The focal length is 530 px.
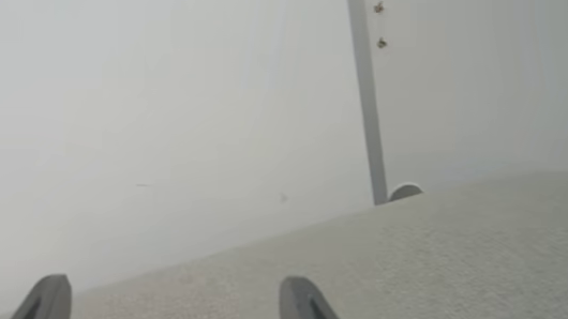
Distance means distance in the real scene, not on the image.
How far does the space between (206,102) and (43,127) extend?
17.1 cm

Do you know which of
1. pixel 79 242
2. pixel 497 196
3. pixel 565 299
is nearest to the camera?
pixel 565 299

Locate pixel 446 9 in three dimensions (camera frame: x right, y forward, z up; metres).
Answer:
(0.165, 0.612, 0.157)

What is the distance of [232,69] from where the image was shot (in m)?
0.549

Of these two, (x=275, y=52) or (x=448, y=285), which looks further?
(x=275, y=52)

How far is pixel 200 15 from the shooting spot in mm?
524

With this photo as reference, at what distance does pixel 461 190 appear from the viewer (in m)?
0.450

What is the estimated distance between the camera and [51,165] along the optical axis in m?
0.523

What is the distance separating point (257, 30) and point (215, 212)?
0.656 ft

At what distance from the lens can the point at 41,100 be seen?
50.1cm

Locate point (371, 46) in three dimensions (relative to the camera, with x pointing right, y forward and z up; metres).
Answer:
(0.087, 0.593, 0.117)

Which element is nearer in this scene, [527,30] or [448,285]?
[448,285]

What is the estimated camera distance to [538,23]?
64.8 cm

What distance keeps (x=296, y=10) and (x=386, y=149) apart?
0.193 meters

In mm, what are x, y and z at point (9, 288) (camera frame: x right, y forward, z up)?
(-311, 548, -147)

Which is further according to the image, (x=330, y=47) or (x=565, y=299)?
(x=330, y=47)

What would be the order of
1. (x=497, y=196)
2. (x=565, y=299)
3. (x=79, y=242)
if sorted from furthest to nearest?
(x=79, y=242) > (x=497, y=196) > (x=565, y=299)

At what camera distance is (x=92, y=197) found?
54.6cm

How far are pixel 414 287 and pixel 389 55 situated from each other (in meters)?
0.334

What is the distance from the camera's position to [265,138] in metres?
0.582

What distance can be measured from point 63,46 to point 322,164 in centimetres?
30.2

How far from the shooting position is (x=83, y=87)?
510 millimetres

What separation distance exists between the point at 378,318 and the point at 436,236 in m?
0.100
